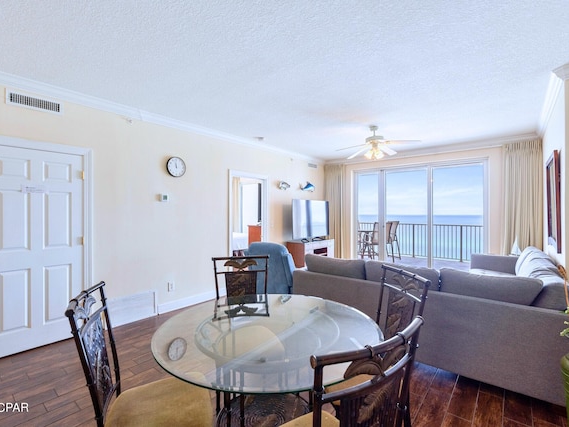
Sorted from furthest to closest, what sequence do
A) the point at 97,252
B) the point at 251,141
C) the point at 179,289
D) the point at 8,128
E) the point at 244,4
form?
the point at 251,141, the point at 179,289, the point at 97,252, the point at 8,128, the point at 244,4

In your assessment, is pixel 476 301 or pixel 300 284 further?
pixel 300 284

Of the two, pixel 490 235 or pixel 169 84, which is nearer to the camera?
pixel 169 84

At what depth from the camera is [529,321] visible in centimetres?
202

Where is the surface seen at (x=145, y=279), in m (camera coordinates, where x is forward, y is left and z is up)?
(3.62, 1.74, -0.83)

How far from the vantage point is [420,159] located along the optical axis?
5.80m

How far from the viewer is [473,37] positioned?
2101 millimetres

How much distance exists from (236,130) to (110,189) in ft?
6.42

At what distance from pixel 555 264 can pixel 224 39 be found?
3622 millimetres

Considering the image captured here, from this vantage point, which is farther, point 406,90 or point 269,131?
point 269,131

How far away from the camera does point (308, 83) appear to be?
2817 millimetres

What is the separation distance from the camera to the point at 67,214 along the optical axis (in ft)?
9.76

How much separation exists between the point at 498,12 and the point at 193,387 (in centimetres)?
279

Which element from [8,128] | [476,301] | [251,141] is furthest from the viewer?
[251,141]

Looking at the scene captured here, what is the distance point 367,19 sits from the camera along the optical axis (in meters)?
1.89

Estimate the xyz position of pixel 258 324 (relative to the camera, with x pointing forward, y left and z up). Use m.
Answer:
(1.90, 0.17, -0.72)

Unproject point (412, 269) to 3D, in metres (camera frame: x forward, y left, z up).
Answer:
(2.32, -1.00, -0.44)

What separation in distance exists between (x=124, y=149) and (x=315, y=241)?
4.02m

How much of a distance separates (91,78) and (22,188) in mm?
1223

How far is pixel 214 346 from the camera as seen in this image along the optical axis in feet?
5.22

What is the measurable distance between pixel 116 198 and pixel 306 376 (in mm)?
3044

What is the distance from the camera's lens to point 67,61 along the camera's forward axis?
7.70 ft

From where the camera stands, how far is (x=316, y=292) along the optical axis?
3.06 metres
